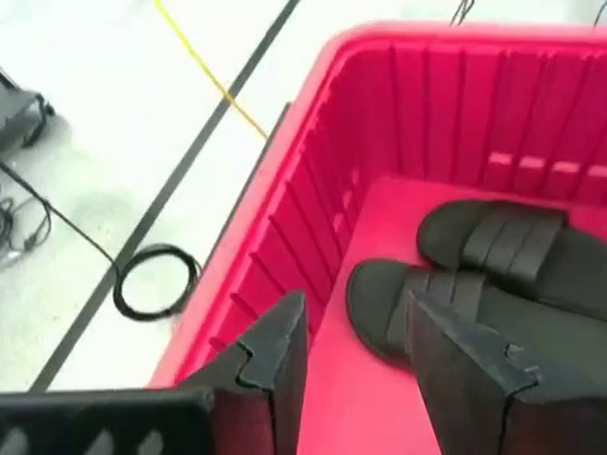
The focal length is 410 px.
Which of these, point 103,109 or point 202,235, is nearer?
point 202,235

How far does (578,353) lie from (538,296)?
2.34 inches

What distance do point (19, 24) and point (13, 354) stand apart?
268.0 cm

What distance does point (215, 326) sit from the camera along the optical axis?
0.27m

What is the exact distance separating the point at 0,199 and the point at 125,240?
2.881 ft

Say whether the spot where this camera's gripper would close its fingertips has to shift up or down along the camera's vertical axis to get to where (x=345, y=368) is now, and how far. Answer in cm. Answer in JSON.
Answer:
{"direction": "down", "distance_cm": 12.5}

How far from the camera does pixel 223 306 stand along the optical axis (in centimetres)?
27.4

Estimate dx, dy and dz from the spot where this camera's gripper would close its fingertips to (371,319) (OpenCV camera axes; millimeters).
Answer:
(52, 69, 286)

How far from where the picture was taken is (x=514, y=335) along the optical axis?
1.200ft

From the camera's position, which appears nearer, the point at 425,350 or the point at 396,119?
the point at 425,350

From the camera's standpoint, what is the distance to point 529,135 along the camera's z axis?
0.40 m

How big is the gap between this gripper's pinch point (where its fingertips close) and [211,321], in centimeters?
18.0

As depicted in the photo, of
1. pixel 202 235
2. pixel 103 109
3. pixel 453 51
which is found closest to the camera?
pixel 453 51

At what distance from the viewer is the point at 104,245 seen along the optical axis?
1.76 meters

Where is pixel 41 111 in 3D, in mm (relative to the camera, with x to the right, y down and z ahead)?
(-1443, -637, 2298)

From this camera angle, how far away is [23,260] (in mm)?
1846

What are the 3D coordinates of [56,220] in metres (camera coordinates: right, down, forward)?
(-1.139, -0.032, 1.921)

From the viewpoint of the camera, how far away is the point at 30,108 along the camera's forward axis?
2.25 m

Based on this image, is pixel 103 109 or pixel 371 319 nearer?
pixel 371 319

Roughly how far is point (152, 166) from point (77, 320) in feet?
2.46

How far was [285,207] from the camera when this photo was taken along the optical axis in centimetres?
32.2

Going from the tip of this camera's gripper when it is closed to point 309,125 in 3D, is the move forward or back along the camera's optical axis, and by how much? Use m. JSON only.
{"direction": "forward", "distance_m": 0.236}

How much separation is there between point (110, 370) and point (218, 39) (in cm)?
184.7

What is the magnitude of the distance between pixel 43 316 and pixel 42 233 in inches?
17.52

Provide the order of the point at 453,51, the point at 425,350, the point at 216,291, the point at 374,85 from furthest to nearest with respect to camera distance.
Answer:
the point at 374,85, the point at 453,51, the point at 216,291, the point at 425,350

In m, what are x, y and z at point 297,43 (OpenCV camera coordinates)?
(-0.029, -0.984, 2.197)

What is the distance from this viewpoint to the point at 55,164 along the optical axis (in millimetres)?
2138
